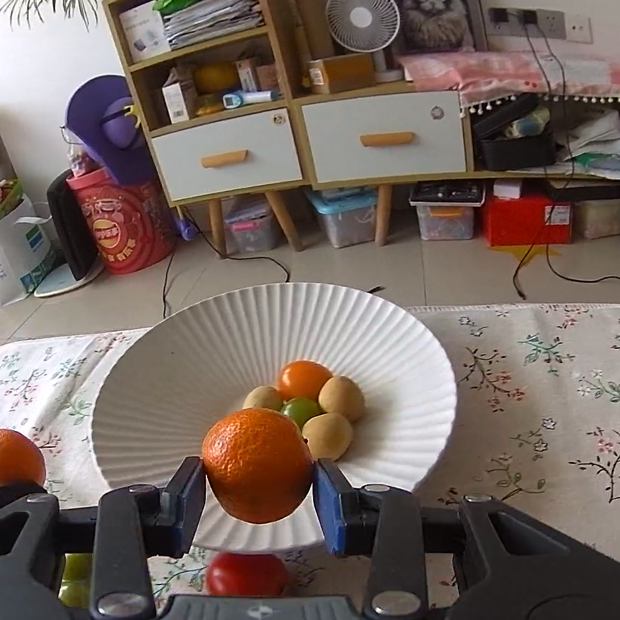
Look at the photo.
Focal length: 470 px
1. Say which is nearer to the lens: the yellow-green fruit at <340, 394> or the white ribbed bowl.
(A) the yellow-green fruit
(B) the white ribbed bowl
A
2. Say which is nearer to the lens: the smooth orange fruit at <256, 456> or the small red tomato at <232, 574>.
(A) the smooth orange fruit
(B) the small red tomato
A
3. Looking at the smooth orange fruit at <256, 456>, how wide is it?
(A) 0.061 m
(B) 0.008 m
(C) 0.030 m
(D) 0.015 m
C
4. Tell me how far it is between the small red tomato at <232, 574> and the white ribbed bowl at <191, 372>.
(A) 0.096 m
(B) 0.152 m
B
